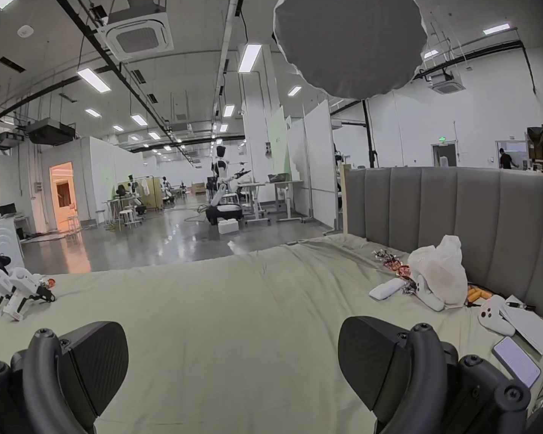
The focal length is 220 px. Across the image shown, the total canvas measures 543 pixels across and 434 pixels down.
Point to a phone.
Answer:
[515, 360]

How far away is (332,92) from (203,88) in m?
6.967

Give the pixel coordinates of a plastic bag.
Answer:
(440,274)

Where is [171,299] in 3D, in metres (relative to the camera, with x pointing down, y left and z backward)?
(0.271, 0.317, -0.608)

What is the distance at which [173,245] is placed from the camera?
3.010 metres

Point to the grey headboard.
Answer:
(463,226)

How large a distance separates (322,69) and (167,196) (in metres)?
6.716

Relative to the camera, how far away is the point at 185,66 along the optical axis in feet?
17.345

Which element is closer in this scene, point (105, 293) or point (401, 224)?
point (105, 293)

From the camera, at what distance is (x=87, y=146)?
4.795 meters

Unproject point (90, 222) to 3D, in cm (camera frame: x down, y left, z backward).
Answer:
(14.9, 557.8, -505.1)

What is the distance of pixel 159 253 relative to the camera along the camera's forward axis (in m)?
2.659

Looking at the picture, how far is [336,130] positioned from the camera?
337.99 inches

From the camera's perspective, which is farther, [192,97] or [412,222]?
[192,97]

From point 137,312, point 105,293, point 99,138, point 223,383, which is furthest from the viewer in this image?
point 99,138

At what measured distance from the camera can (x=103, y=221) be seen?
5.256 metres

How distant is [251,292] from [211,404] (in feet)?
1.326

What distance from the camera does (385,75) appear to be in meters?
0.928

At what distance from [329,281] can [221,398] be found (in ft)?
1.621

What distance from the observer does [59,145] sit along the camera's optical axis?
14.445ft
